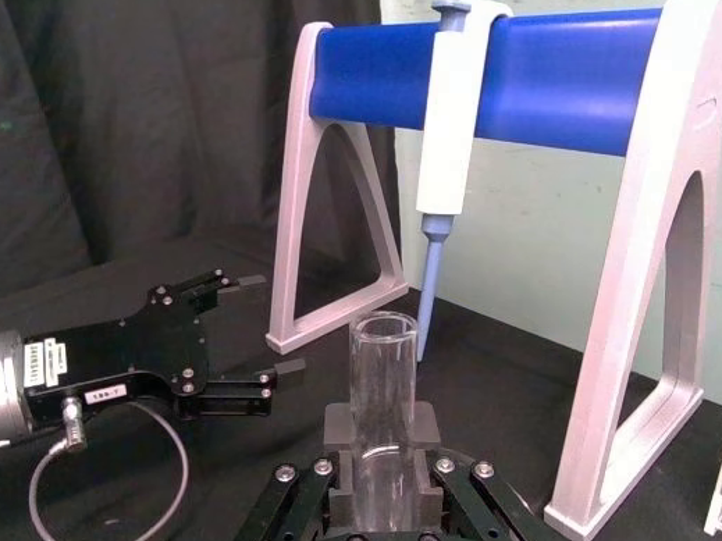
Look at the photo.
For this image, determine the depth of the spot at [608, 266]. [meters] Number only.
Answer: 0.272
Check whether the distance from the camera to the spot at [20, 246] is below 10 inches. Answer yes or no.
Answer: no
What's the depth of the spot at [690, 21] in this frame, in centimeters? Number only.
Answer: 23.5
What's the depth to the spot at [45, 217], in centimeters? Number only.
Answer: 63.1
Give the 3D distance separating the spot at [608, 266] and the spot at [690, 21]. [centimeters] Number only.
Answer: 11.3
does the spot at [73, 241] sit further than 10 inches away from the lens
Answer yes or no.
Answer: yes
